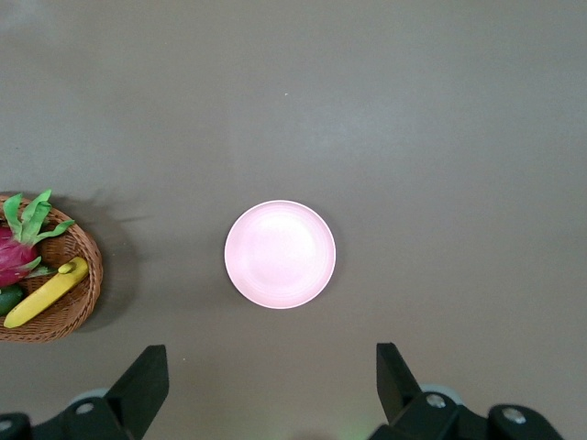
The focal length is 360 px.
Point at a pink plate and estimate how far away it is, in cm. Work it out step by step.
Pixel: (280, 251)
Edge pixels: (225, 254), (335, 254)
Size in the image = 335 − 225 = 110 px
Real size ≈ 19.6 cm
Depth = focal length × real size ÷ size in the image = 360 × 19.6 ÷ 110 = 64.1 cm
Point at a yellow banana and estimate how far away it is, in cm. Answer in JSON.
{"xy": [74, 270], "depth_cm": 57.4}
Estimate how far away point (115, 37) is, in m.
0.60
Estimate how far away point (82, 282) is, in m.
0.63
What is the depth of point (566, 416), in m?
0.71
